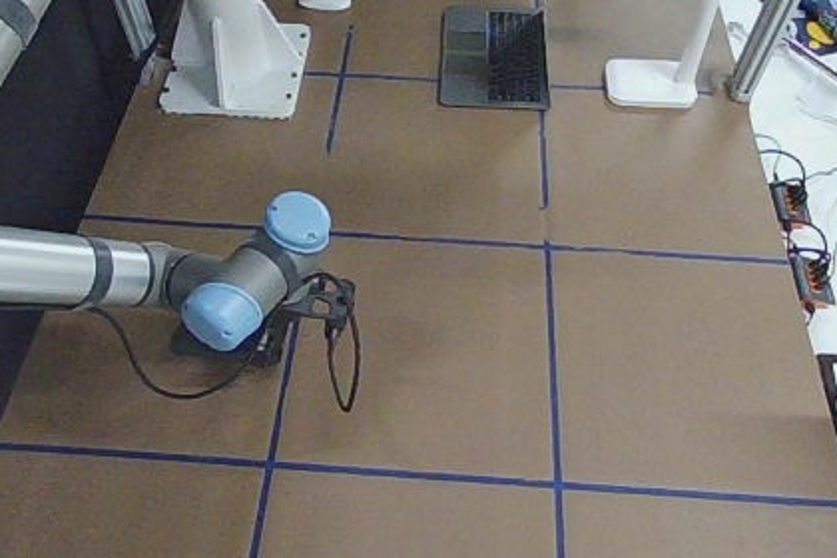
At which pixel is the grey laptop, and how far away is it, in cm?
(487, 58), 149.6 cm
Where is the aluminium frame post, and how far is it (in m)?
(768, 36), 1.316 m
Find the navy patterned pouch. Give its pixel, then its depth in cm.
(832, 16), 171.5 cm
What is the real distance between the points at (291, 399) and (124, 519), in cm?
27.0
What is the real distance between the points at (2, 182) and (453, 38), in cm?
89.0
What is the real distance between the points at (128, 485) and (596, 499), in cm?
63.8
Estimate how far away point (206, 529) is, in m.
0.975
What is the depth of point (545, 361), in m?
1.116
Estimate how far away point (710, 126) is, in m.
1.401
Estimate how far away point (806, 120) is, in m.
1.566
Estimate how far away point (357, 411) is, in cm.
106.9
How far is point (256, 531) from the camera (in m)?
0.974
